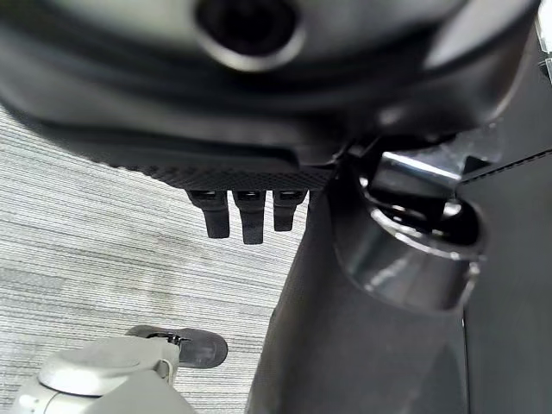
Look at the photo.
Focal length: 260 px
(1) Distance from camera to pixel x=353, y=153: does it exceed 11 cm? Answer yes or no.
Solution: No
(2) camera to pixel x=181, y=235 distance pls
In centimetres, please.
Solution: Approx. 54.2 cm
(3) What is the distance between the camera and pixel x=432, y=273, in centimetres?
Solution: Approx. 7.4 cm
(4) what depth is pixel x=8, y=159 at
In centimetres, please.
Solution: Approx. 45.0 cm
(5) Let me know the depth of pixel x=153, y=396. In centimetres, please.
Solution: Approx. 15.1 cm
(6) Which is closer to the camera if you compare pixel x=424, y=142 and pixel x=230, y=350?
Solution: Pixel x=424, y=142
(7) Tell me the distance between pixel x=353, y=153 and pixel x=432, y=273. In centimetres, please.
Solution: Approx. 4.1 cm
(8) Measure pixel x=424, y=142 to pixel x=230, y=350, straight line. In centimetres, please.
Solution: Approx. 58.6 cm
